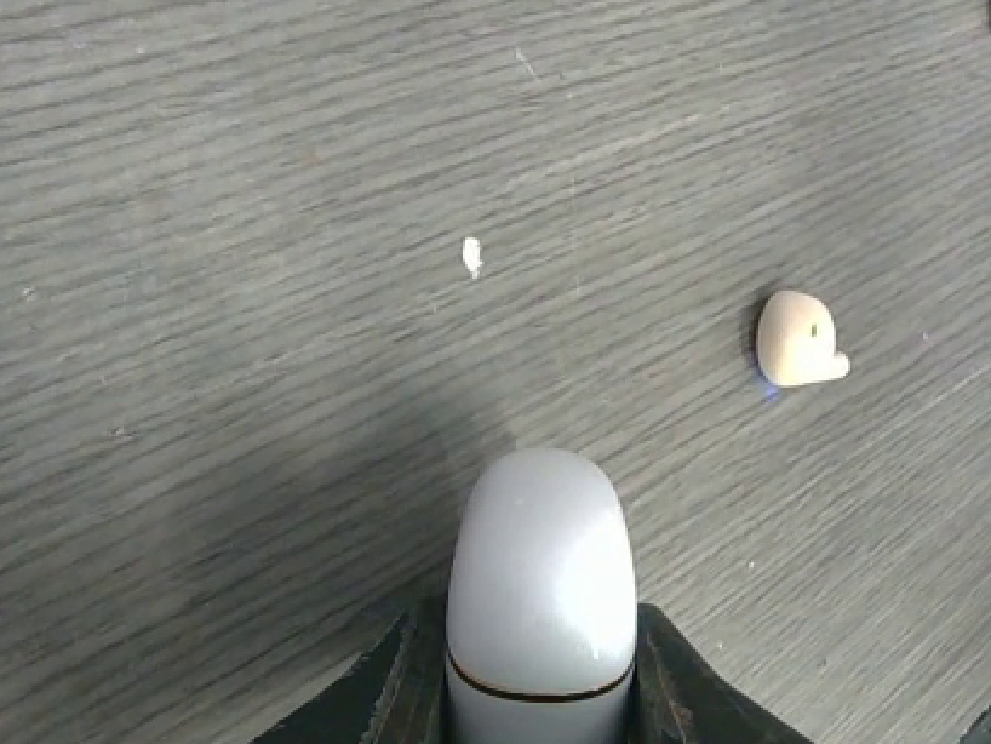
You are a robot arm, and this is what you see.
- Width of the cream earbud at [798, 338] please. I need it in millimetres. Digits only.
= 16
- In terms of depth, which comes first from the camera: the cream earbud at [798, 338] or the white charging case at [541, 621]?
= white charging case
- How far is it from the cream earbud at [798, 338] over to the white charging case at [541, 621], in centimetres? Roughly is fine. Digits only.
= 10
